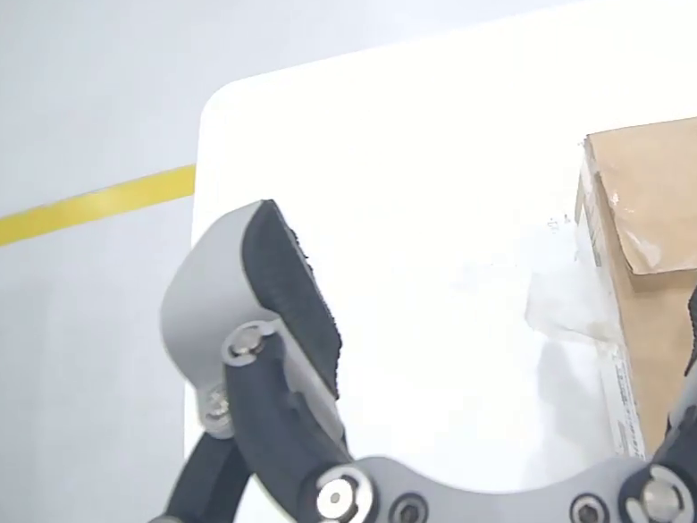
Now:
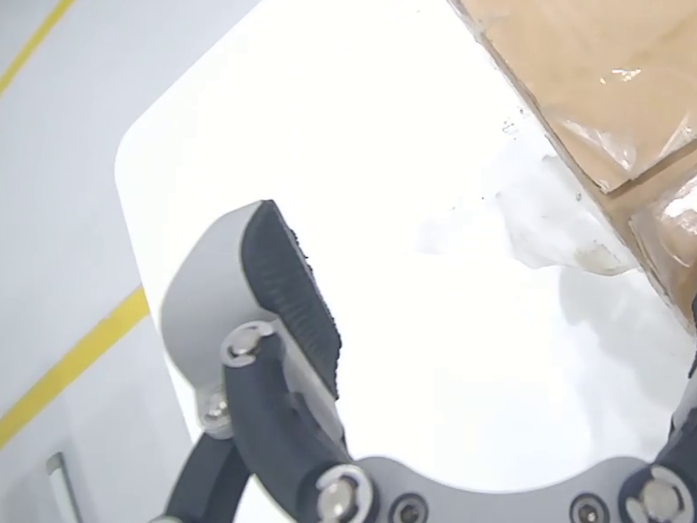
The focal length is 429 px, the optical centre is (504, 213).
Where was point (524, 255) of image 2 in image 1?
[533, 319]
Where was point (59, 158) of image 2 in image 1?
[71, 36]
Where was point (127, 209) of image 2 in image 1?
[202, 147]
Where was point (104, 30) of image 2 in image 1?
out of view
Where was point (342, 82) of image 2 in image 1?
[438, 135]
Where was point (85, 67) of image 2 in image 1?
out of view
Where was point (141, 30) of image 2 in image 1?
out of view
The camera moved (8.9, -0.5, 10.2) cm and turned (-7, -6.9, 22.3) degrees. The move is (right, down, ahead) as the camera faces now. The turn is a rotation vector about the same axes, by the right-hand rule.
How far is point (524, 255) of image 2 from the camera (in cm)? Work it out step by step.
In image 1: (533, 319)
Lens distortion: small
With the camera's turn undone = (533, 319) rotated by (7, 6.9, -22.3) degrees = (612, 239)
Parallax in x = 612 − 524 = 88 px
Pixels from centre = 612 − 504 = 108 px
Depth = (focal length × move right − pixels from centre × move ahead) / parallax = (429 × 8.9 − 108 × 10.2) / 88 = (3818.1 − 1101.6) / 88 = 2716.5 / 88 = 30.9 cm
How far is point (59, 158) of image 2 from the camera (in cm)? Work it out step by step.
In image 1: (71, 36)
Lens distortion: too large to triangulate
Estimated depth ≈ 147.6 cm
